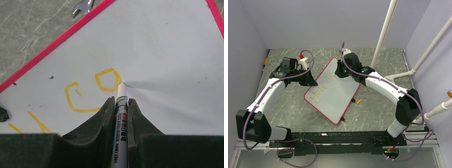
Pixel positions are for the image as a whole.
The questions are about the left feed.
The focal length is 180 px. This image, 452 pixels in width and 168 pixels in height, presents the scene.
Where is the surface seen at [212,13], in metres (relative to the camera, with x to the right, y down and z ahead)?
(0.083, -0.058, 0.143)

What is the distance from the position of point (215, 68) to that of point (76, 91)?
0.456 ft

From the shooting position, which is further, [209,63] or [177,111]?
[177,111]

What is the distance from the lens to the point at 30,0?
17.75 inches

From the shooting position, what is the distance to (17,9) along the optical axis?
0.465m

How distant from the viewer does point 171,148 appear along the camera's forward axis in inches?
1.27

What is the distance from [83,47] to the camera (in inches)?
6.54

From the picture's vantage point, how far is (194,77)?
172mm

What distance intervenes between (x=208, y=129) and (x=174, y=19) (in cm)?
13.5

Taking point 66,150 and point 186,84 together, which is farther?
point 186,84

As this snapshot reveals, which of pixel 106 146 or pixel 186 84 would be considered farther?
pixel 186 84

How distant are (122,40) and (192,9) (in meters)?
0.063

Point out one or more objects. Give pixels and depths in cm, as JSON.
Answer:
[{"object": "white marker", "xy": [120, 118], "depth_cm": 11.4}]

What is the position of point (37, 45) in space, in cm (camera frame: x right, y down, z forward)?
(-16.8, -8.8, 43.4)

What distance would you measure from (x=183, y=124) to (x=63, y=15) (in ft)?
1.120

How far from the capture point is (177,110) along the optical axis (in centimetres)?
19.4

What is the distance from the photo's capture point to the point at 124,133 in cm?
9.9

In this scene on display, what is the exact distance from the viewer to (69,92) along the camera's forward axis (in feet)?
0.643
